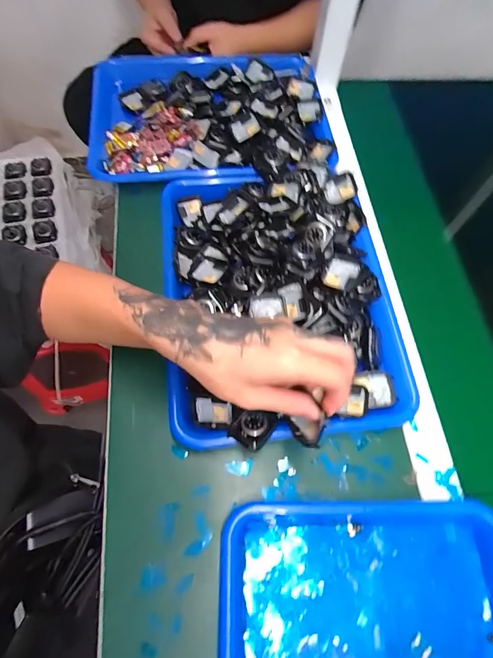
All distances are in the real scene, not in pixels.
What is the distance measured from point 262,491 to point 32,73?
127.5 cm

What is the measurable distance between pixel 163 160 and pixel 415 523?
0.515 metres

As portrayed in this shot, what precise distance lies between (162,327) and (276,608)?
25.7 centimetres

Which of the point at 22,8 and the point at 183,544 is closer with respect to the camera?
the point at 183,544

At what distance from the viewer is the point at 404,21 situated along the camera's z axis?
1145mm

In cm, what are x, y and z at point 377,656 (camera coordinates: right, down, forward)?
(10.7, 26.6, 30.8)

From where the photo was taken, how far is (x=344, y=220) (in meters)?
0.456

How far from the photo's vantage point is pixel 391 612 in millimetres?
322

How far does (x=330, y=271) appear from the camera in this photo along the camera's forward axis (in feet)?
1.353

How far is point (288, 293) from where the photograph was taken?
394 millimetres

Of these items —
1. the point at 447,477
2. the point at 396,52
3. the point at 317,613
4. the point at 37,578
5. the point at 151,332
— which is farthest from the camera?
the point at 396,52

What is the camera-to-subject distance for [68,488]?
43.1 centimetres

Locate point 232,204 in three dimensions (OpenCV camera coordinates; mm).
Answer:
(-16, -150, 459)

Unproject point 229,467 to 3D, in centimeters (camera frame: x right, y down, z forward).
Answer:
(-1.6, 13.5, 37.0)

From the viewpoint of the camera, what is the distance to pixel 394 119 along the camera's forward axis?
64.1cm

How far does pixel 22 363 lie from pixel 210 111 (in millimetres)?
421

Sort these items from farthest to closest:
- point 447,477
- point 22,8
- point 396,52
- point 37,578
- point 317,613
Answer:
point 396,52 > point 22,8 > point 37,578 > point 447,477 > point 317,613

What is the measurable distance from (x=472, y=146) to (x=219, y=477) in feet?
2.638

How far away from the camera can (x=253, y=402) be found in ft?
0.940

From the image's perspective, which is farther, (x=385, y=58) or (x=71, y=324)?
(x=385, y=58)

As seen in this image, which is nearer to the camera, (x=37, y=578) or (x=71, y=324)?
(x=71, y=324)

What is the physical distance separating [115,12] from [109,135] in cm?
58.6

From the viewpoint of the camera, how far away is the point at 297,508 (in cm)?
33.6
